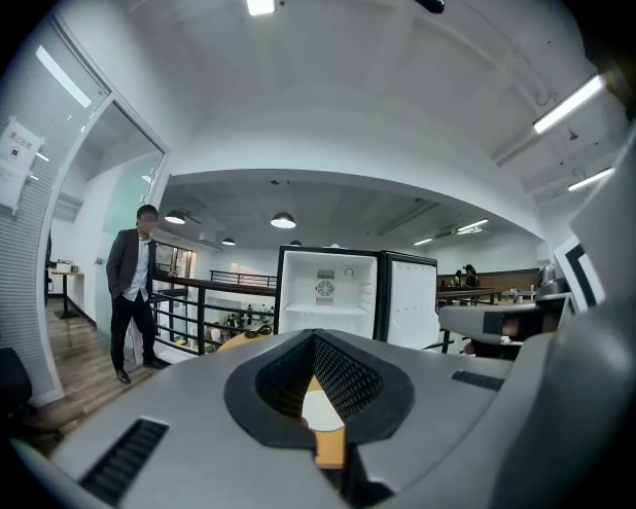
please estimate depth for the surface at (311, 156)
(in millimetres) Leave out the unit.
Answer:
1419
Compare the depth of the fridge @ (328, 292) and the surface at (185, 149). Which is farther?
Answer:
surface at (185, 149)
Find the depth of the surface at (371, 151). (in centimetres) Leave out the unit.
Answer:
148.6
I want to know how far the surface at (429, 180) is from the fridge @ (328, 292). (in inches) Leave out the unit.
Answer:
70.2
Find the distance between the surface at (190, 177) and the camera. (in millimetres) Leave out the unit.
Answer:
1362
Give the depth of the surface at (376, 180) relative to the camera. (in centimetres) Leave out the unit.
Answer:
145.1
